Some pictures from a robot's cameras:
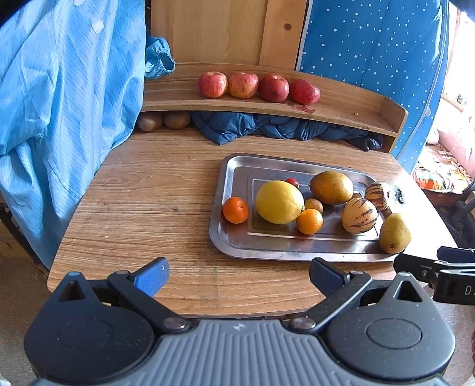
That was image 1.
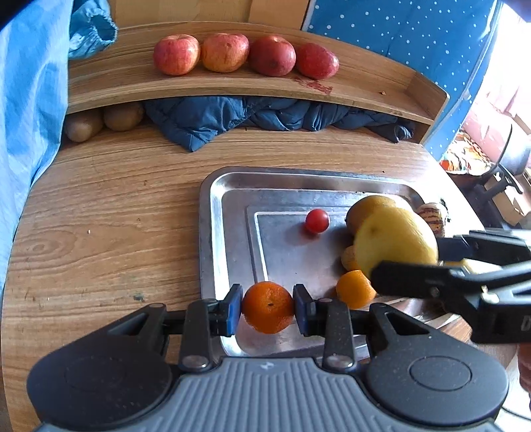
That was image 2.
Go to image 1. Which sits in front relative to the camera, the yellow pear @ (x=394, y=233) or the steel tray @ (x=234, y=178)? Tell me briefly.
Pretty sure it's the yellow pear.

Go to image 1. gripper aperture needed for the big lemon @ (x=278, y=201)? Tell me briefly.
6.1 centimetres wide.

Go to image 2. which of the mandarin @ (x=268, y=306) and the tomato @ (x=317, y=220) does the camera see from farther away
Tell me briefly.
Looks like the tomato.

